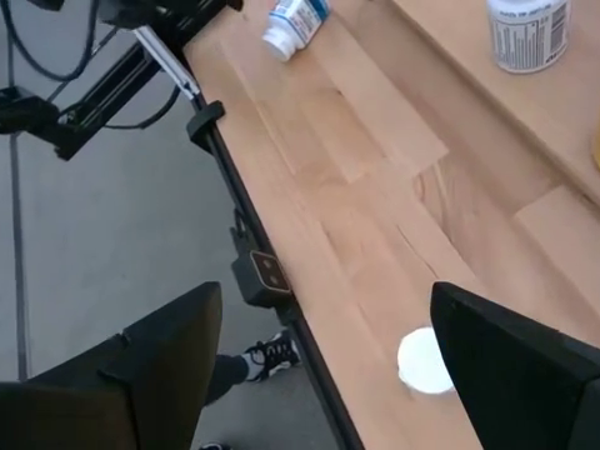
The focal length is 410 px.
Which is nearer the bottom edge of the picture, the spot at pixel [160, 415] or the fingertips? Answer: The spot at pixel [160, 415].
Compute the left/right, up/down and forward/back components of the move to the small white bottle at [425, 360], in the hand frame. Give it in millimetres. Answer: Right 69 millimeters; down 105 millimeters; forward 107 millimeters.
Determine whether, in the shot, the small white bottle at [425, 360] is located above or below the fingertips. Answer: Below.
